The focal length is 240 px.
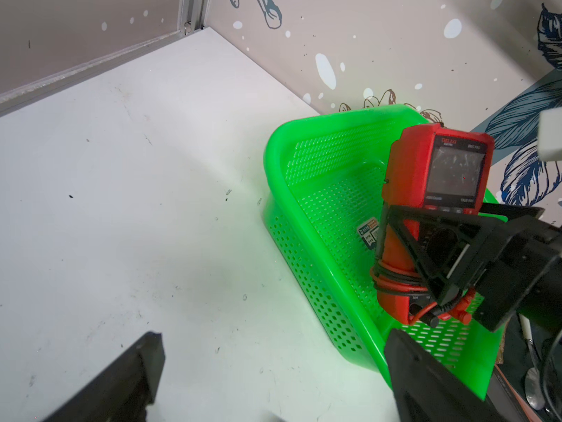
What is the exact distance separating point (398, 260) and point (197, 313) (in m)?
0.186

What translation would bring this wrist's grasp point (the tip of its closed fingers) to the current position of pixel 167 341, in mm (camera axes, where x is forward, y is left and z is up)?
(96, 90, -50)

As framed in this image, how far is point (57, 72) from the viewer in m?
0.302

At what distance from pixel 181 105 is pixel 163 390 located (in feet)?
0.968

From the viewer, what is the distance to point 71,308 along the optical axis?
174 millimetres

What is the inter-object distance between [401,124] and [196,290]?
37.1cm

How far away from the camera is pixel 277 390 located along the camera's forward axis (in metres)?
0.212

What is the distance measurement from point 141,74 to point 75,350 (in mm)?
298

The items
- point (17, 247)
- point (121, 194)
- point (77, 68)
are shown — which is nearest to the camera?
point (17, 247)

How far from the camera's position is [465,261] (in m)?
0.172

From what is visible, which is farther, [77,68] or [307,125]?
[77,68]

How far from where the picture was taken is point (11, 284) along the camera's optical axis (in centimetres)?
16.5

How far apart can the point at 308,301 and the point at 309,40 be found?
1.389 feet

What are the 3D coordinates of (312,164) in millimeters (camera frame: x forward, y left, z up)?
(308, -41, 57)

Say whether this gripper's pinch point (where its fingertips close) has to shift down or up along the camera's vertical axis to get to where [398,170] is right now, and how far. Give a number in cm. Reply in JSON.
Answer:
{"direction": "up", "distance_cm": 8.4}

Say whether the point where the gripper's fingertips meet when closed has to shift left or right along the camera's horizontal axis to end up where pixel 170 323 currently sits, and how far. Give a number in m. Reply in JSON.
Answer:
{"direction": "left", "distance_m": 0.090}

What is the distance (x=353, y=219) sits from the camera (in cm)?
35.5

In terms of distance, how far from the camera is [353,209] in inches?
14.42

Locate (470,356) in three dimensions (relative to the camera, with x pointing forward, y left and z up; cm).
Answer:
(20.9, -16.2, -11.6)

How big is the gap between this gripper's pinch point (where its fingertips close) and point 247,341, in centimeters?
14.1

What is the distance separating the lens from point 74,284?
0.595ft

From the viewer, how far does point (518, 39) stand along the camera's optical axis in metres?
0.349

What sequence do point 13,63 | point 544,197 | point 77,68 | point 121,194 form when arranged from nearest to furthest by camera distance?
1. point 121,194
2. point 13,63
3. point 77,68
4. point 544,197

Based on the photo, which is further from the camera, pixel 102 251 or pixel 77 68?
pixel 77 68

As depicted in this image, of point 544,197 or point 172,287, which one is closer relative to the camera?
point 172,287

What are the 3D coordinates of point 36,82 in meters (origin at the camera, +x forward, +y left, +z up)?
(0.284, 0.306, 0.151)

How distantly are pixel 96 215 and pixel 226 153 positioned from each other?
156 millimetres
